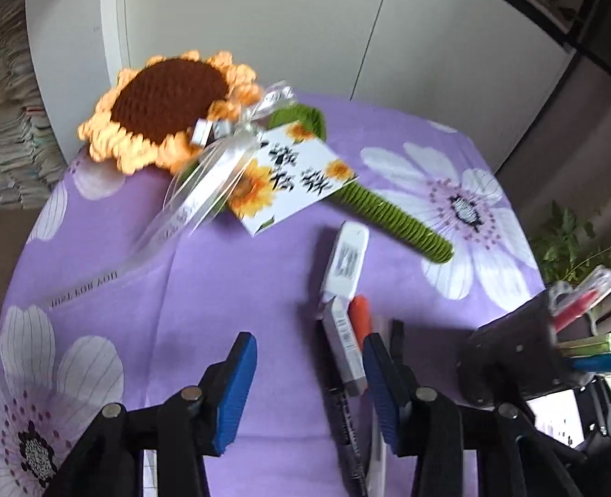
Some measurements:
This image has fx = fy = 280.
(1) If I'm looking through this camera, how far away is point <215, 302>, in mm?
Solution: 187 mm
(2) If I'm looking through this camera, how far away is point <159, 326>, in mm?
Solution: 169 mm
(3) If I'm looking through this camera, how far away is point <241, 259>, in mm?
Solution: 209 mm
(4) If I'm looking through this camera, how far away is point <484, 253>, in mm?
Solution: 261 mm
